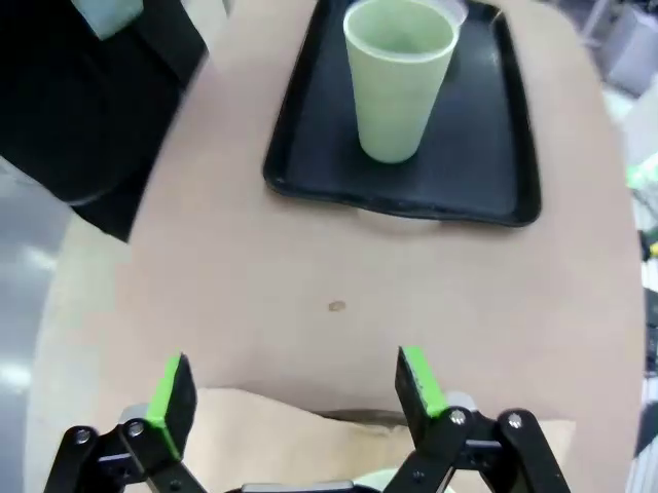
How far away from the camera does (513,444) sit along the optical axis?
0.270 feet

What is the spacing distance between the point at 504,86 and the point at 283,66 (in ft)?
0.961

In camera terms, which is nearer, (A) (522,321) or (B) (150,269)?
(A) (522,321)

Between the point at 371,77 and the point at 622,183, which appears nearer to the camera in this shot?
the point at 371,77

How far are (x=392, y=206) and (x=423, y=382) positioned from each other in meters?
0.267

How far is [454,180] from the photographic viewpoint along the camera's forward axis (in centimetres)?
37.3

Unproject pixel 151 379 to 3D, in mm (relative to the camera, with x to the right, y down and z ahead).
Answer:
(-171, 126, 335)

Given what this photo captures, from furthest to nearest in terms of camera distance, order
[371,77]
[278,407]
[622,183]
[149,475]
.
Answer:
[622,183]
[278,407]
[371,77]
[149,475]

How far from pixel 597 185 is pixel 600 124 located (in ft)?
0.364

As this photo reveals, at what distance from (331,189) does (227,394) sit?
22.4cm

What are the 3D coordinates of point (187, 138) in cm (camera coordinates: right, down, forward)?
(-16.5, -14.3, 42.4)

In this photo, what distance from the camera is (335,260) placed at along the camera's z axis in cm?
36.0

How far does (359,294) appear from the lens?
34.8cm

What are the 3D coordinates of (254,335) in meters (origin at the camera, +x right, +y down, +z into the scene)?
(-0.063, 0.076, 0.343)

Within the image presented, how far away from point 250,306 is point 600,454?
40.5cm

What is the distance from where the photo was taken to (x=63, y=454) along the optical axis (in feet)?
0.236

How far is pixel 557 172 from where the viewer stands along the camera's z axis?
373 mm

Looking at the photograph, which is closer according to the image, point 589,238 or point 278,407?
point 278,407

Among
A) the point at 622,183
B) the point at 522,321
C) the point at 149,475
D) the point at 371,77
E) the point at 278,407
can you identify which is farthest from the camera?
the point at 622,183

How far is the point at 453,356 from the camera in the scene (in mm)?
322

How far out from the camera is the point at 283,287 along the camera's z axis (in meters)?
0.356

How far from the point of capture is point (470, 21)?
45.9cm

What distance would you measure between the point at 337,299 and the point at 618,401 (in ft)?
1.084
